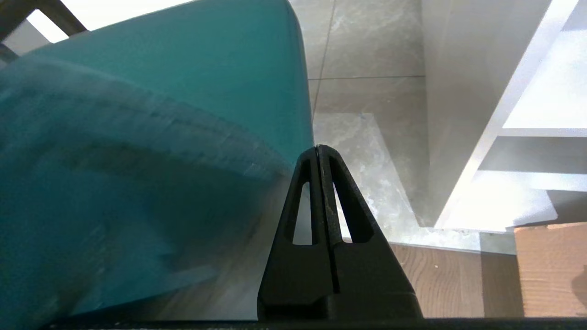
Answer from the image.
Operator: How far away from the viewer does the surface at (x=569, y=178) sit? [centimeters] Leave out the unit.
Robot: 64.3
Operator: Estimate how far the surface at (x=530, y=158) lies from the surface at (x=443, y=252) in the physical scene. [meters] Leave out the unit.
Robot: 0.298
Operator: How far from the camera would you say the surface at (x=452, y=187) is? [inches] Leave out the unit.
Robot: 20.3
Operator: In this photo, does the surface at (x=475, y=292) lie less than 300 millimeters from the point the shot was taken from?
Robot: No.
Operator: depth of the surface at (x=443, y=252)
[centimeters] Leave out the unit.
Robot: 72.7
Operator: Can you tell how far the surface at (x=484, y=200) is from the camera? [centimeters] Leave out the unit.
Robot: 65.9
